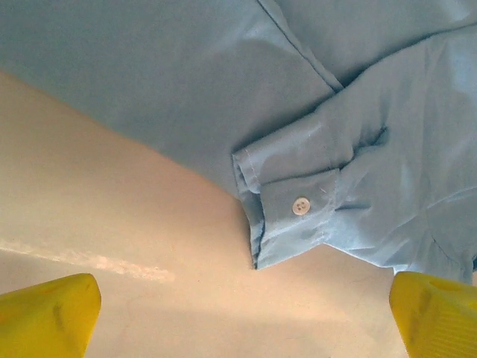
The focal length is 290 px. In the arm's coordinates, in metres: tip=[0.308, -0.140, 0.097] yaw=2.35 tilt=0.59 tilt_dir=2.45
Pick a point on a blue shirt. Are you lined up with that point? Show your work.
Blue shirt: pixel (171, 82)
Going straight down, the gripper lands at: (160, 199)
Offset right in the picture ≈ 0.011 m
Offset up in the picture ≈ 0.058 m
Picture right, in the arm's axes = (cos(yaw), sin(yaw)) = (cos(2.35), sin(2.35)) = (-0.703, 0.711)
Picture up, in the arm's axes = (-sin(yaw), cos(yaw)) = (-0.711, -0.703)
Move = offset right * picture right + offset up * picture up = 0.011 * (-0.703, 0.711) + 0.058 * (-0.711, -0.703) = (-0.049, -0.033) m
New position = tip + move = (0.308, -0.140) + (-0.049, -0.033) = (0.259, -0.173) m
Distance to move = sqrt((-0.049)^2 + (-0.033)^2) = 0.059 m
Lined up (within 0.02 m)? 0.059 >= 0.02, so no
